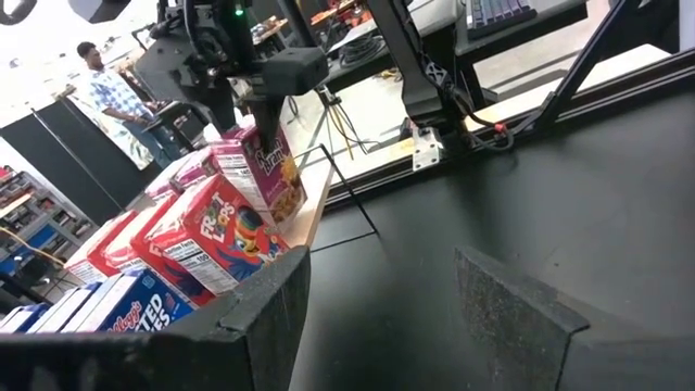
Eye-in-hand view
Query: Which of these is nearer to the robot's fingertips: the pink Raisin Bran cereal box at <262, 173> or the blue cereal box at <141, 305>?
Result: The blue cereal box is nearer.
Query: For alignment with the red box at <88, 265>, what lateral step should the arm take? I need it in cm. A rough figure will do.
Result: From here, 26 centimetres to the left.
Query: What forward distance along the gripper's axis separates the fingertips from the red box at <88, 265>? I need it in cm. A rough figure will do.
Result: 19 centimetres.
Query: What's the end-effector-frame vertical offset between the gripper's line and the red box at <88, 265>? I need it in cm. A rough figure will do.
Result: Estimate: 12 centimetres down.
